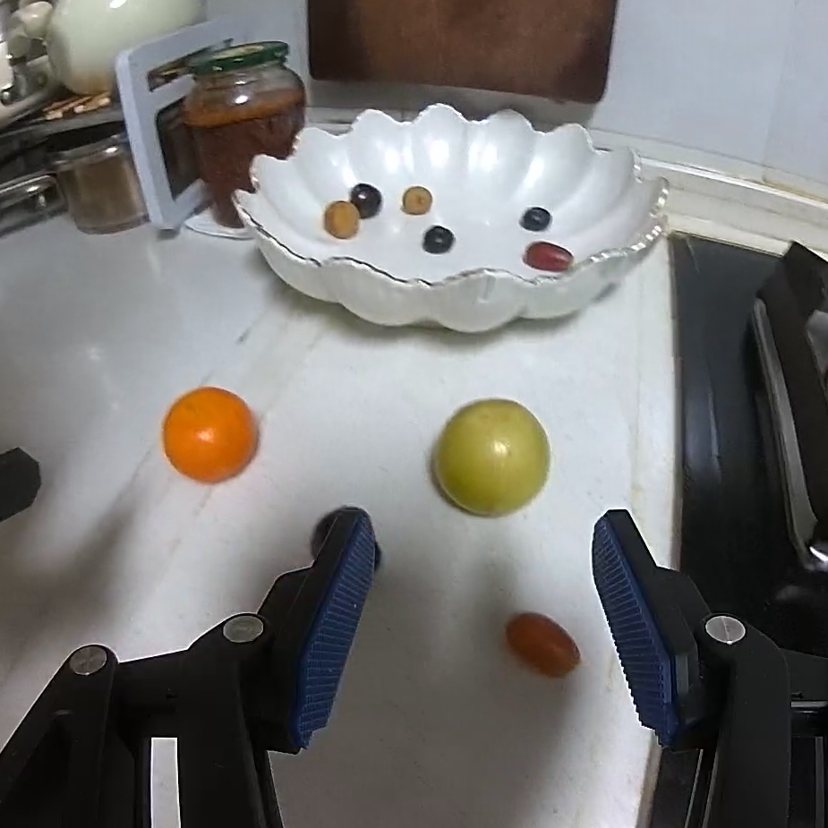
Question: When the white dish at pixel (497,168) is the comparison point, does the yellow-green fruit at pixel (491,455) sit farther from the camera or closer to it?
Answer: Closer.

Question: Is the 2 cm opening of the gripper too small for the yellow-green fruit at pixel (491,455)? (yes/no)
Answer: Yes.

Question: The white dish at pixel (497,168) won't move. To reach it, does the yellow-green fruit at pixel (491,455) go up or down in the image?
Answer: Up.

